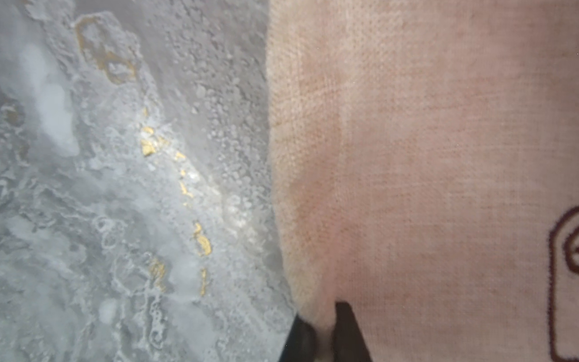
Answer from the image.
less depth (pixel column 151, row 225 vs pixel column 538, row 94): pixel column 538, row 94
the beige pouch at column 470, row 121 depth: 8.2 cm
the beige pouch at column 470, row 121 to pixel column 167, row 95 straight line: 9.3 cm
